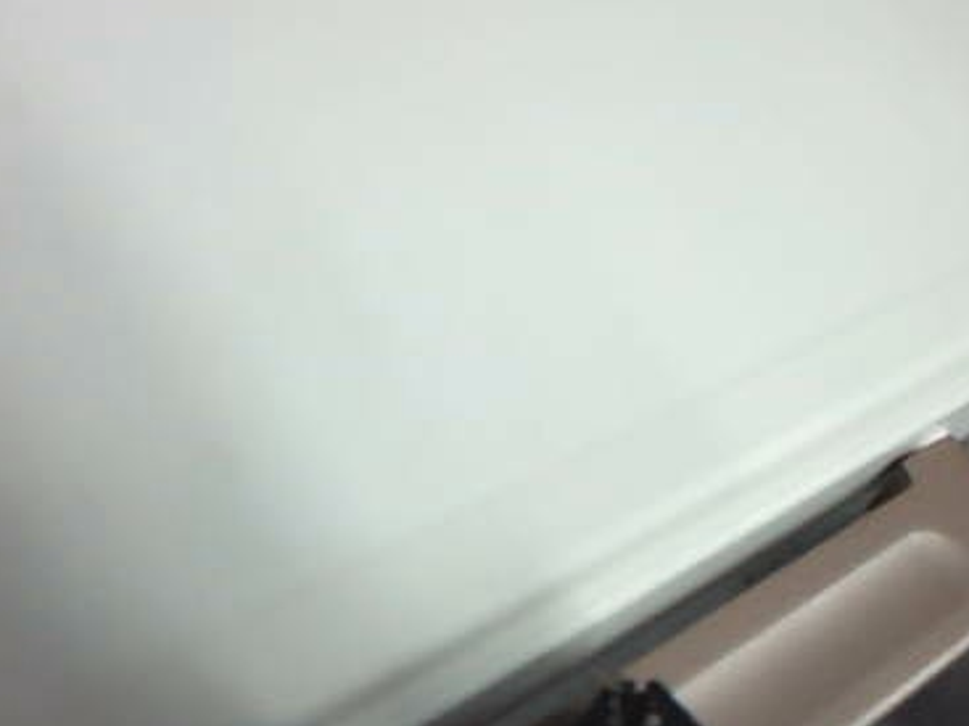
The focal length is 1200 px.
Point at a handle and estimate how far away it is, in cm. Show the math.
Pixel: (877, 613)
Opposite edges: (802, 560), (908, 695)
Apparent size = √((908 − 802)² + (695 − 560)²) = 172 px
True size ≈ 2.2 cm
Distance from the camera = focal length × true size / apparent size = 1200 × 2.2 / 172 = 15.3 cm
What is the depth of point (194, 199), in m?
0.14
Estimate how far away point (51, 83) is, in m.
0.14
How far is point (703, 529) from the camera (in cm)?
14.6
